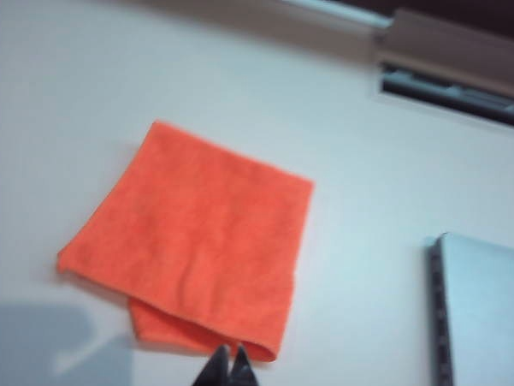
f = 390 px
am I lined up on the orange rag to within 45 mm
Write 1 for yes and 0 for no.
0
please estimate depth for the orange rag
about 295 mm
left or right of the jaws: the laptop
right
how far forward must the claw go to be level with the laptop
about 160 mm
